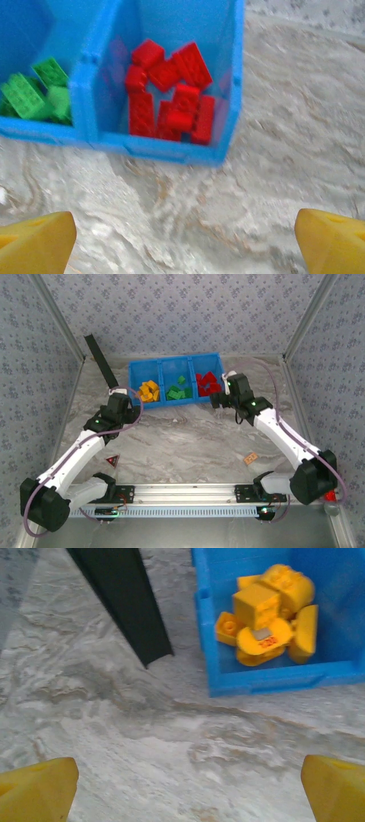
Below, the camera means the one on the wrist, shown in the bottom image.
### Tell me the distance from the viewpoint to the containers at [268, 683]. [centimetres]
22.6 centimetres

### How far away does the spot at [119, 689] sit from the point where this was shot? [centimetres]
29.3 centimetres

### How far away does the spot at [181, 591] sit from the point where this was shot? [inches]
13.3 inches

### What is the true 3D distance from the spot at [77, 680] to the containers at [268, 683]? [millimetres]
246 millimetres

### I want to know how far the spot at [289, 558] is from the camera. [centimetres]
32.7 centimetres

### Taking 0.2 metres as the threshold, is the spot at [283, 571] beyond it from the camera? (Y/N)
Y

